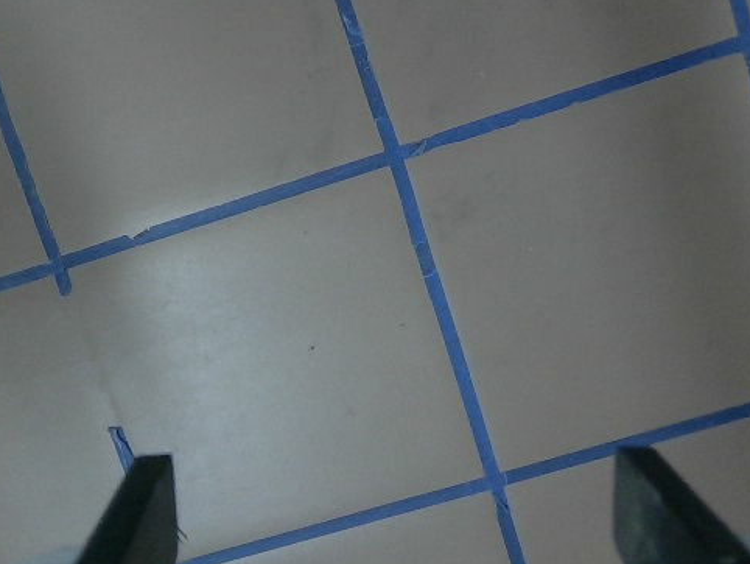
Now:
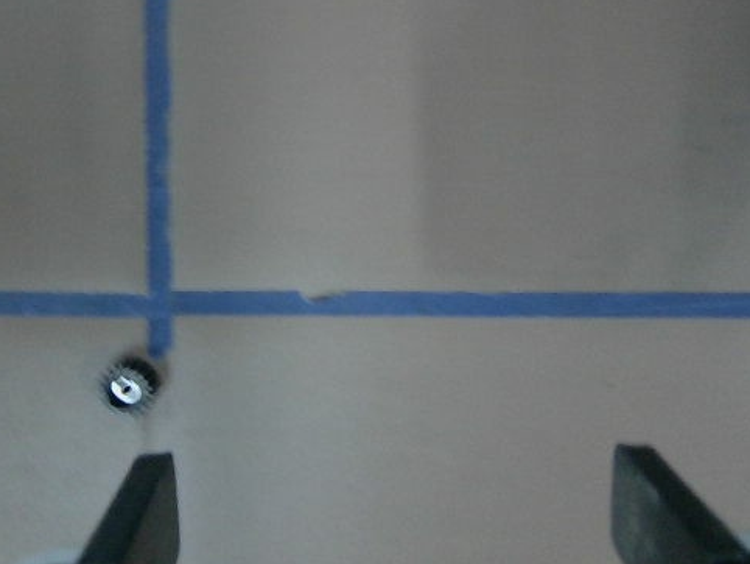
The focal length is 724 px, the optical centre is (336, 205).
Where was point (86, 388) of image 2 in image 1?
[35, 325]
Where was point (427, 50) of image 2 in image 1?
[146, 88]
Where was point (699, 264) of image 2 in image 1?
[326, 152]
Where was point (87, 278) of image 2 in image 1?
[16, 264]
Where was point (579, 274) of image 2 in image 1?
[267, 179]
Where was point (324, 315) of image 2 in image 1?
[144, 244]
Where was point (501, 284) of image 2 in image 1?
[229, 197]
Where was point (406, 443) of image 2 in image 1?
[212, 299]
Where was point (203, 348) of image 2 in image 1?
[88, 282]
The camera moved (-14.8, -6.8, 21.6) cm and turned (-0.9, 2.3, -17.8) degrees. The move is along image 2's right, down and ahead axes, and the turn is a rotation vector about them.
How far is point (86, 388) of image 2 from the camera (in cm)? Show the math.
In image 1: (35, 325)
Lens distortion: small
Corrected for the turn = (35, 325) rotated by (0.9, -2.3, 17.8) degrees = (-20, 212)
Shift in y = 212 - 388 = -176 px
Pixels from centre = 212 - 205 = 7 px
Depth = (focal length × move down - pixels from centre × move ahead) / shift = (724 × (-6.8) - 7 × 21.6) / (-176) = (-4923.2 - 151.2) / (-176) = -5074.4 / (-176) = 28.8 cm
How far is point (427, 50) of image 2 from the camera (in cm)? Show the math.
In image 1: (146, 88)
Lens distortion: small
Corrected for the turn = (146, 88) rotated by (0.9, -2.3, 17.8) degrees = (162, 17)
Shift in x = 162 - 427 = -265 px
Pixels from centre = 162 - 336 = -174 px
Depth = (focal length × move right - pixels from centre × move ahead) / shift = (724 × (-14.8) - (-174) × 21.6) / (-265) = (-10715.2 - (-3758.4)) / (-265) = -6956.8 / (-265) = 26.3 cm
